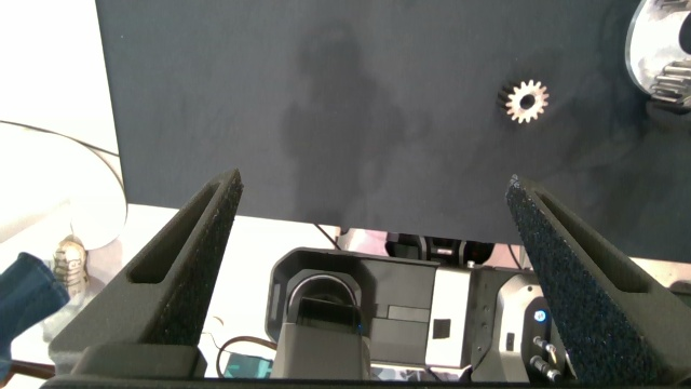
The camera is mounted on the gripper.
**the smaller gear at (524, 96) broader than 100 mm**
no

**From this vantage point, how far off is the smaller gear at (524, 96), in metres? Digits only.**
0.353

